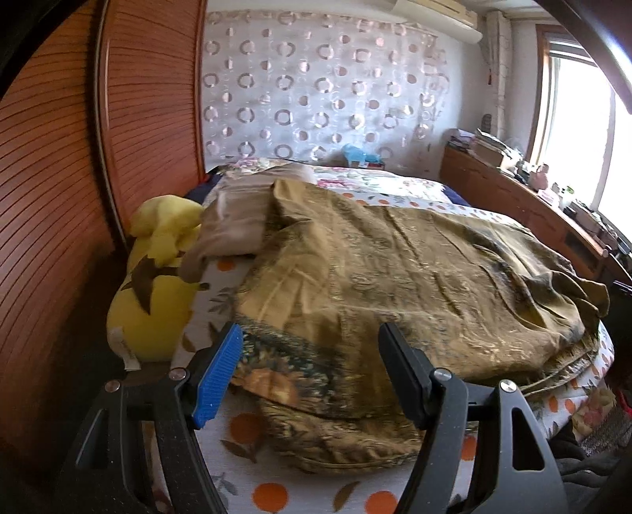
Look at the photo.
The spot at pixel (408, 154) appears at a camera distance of 193 cm.
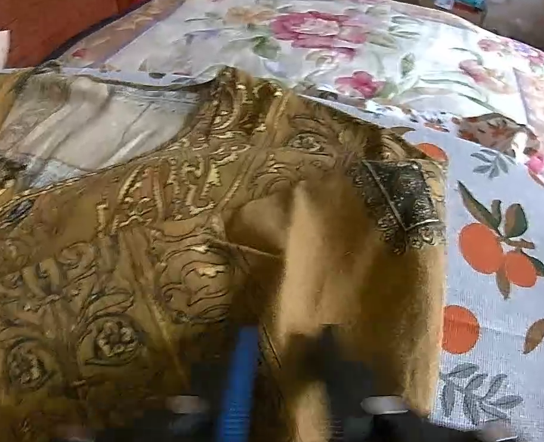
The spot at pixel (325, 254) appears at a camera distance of 12 cm.
